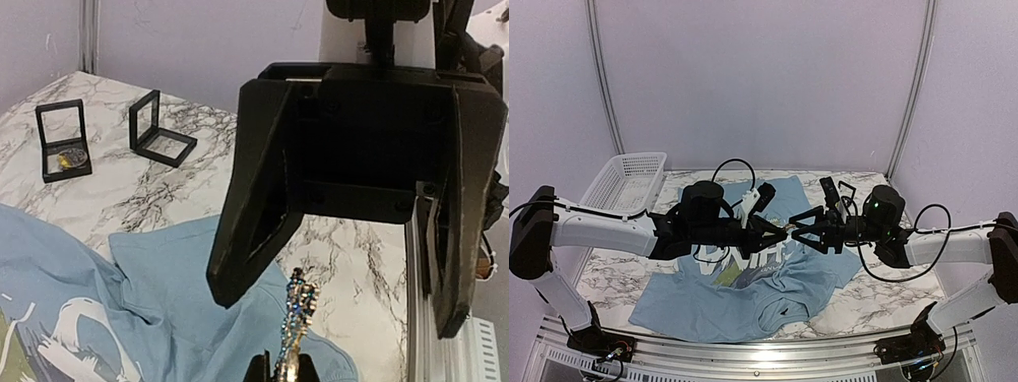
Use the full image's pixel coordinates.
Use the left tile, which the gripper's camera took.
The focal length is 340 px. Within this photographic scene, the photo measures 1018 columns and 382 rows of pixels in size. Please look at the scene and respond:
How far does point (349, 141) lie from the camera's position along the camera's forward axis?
0.444ft

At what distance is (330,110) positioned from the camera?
0.13m

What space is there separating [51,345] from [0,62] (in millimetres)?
505

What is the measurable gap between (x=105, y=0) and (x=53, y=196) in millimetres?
475

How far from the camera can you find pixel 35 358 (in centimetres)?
23.3

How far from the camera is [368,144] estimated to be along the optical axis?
0.438ft

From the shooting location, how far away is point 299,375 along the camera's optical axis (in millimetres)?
77

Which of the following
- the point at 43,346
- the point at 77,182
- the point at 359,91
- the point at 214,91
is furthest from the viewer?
the point at 214,91

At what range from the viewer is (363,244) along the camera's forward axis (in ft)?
1.39

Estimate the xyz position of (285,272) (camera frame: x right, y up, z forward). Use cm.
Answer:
(3.3, -9.0, 36.9)

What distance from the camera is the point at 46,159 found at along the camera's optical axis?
1.372ft

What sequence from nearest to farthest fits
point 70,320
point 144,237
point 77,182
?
point 70,320 < point 144,237 < point 77,182

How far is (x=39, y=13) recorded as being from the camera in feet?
1.66

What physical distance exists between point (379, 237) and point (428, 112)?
1.159ft

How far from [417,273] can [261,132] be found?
379 millimetres

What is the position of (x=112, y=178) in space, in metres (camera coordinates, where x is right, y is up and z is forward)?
(-0.188, 0.015, 0.427)

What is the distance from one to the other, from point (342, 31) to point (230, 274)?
11.2 cm

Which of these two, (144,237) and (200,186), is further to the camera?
(200,186)

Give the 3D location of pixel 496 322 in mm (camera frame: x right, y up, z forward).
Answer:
(321, -178, 355)

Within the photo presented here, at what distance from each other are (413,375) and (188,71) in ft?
2.10

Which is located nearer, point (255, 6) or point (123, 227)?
point (123, 227)

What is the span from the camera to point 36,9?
495mm
